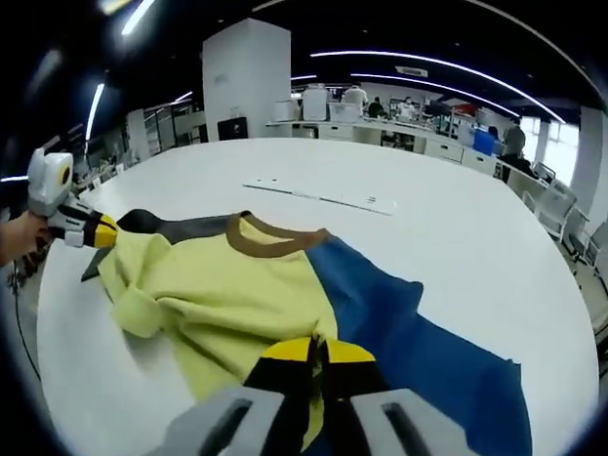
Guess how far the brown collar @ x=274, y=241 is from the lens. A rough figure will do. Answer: 230 millimeters
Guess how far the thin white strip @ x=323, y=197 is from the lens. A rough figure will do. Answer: 342 millimeters
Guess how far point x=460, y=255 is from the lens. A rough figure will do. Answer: 205 millimeters
